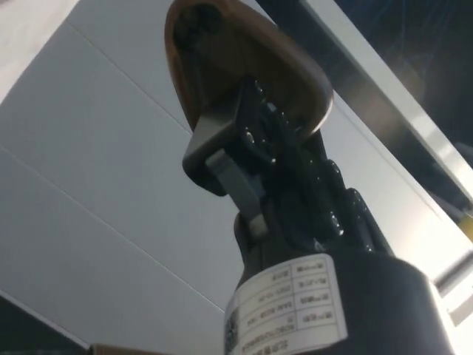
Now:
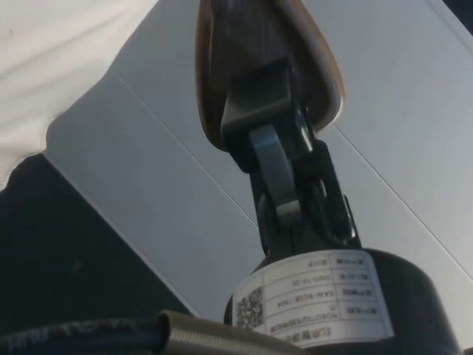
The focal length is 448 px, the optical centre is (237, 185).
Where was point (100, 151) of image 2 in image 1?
out of view
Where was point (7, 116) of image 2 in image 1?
out of view
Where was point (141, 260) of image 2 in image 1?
[6, 300]
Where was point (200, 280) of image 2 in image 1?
[78, 306]
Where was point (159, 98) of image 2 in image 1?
[4, 127]
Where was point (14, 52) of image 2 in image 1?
out of view
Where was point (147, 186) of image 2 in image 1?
[2, 221]
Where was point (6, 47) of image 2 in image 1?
out of view
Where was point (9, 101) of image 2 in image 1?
out of view
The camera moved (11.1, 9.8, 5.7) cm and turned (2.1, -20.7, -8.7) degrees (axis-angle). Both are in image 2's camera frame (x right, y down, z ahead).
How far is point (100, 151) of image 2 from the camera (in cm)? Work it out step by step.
In image 1: out of view, so can't triangulate
Estimated depth: about 158.3 cm
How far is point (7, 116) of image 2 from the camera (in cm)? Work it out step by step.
In image 1: out of view, so can't triangulate
Estimated depth: about 68.6 cm
